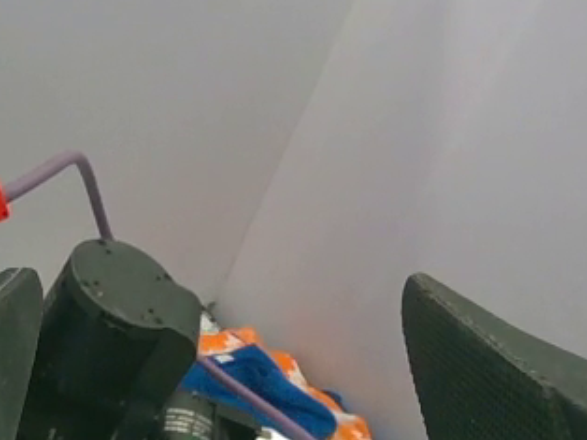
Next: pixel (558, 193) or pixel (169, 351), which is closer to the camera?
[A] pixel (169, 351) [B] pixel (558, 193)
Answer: A
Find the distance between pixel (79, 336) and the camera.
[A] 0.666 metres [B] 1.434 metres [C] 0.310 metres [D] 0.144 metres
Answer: C
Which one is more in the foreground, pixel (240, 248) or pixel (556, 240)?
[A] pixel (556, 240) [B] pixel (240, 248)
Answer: A
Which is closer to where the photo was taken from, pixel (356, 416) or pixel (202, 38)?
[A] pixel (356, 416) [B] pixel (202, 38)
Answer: B
